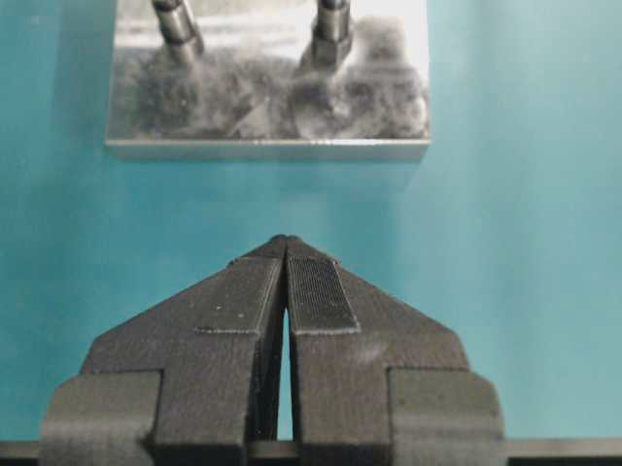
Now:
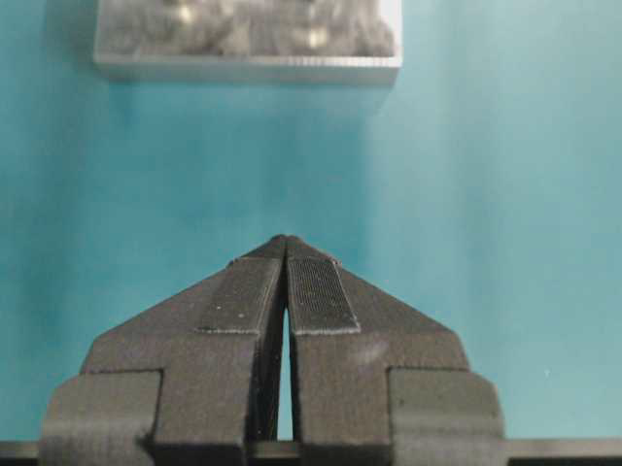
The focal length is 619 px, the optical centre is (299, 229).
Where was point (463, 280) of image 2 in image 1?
[499, 372]
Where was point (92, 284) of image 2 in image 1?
hidden
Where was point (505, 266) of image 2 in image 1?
[545, 357]
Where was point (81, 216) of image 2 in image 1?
[95, 305]
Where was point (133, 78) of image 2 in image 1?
[147, 157]
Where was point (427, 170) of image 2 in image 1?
[459, 252]
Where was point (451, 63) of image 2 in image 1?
[483, 134]
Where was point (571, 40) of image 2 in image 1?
[613, 106]
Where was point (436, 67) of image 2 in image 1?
[468, 138]
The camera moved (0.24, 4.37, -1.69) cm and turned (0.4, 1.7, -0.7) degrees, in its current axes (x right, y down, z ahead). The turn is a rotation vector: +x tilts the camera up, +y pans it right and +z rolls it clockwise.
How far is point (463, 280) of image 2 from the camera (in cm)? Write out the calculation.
Same point in image 1: (499, 372)
Lens distortion: small
Corrected for the turn = (499, 372) rotated by (-0.4, -1.7, 0.7) degrees = (477, 378)
Parallax in y = 378 - 280 = 98 px
Pixels from centre = 378 - 229 = 149 px
Depth = (focal length * move down - pixels from centre * move ahead) / parallax = (619 * 4.37 - 149 * (-1.69)) / 98 = (2705.03 - (-251.81)) / 98 = 2956.84 / 98 = 30.2 cm
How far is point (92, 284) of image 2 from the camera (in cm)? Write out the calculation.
Same point in image 1: hidden, so can't triangulate
Depth ≈ 30.0 cm
